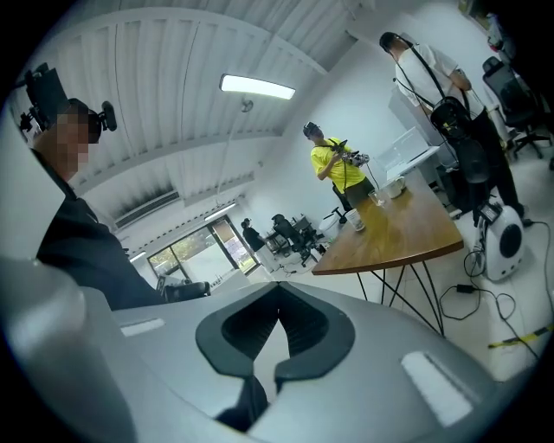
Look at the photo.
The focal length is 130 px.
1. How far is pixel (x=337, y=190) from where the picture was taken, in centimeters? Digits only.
238.8
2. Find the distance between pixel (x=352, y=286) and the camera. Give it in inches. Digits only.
49.3
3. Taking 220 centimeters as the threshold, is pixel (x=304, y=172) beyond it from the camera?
Yep
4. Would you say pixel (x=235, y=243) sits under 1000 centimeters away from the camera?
Yep
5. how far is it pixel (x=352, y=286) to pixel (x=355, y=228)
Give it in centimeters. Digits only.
102.1
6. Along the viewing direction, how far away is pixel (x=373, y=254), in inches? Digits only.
15.9
